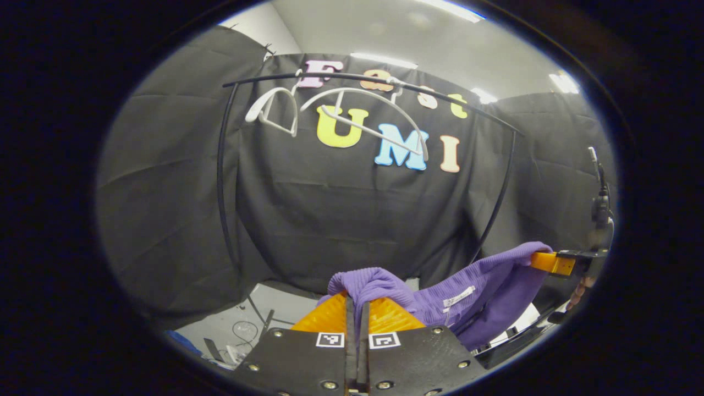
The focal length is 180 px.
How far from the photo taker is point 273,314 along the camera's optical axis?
3.199 feet

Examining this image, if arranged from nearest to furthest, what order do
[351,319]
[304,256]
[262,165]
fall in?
[351,319]
[262,165]
[304,256]

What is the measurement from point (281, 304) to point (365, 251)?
884 millimetres

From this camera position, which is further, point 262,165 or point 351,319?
point 262,165

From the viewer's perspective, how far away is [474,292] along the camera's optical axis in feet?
0.499

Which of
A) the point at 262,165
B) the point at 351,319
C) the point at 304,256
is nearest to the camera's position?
the point at 351,319

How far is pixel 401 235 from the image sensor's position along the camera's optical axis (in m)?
1.169

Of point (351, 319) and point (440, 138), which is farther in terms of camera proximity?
point (440, 138)

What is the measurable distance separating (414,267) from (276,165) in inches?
54.16

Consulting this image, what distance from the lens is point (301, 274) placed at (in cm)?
125.9

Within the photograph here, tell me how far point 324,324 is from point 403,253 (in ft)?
4.217

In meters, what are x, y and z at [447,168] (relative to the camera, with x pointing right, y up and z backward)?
(0.671, 0.249, -1.091)

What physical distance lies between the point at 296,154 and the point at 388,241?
888mm

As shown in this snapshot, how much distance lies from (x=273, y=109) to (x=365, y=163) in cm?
75.4

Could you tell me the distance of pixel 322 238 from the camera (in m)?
1.135

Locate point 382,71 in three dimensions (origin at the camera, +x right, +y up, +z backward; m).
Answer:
(0.227, 1.088, -0.963)

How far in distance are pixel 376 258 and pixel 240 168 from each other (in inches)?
46.88

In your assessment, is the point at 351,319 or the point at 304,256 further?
the point at 304,256

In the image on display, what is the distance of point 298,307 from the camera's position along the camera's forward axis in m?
1.121

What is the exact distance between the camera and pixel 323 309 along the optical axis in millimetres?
92

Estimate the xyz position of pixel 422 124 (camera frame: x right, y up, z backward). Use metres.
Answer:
(0.486, 0.589, -1.039)

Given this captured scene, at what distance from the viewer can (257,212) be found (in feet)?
3.439

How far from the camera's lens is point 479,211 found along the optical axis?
3.141 feet
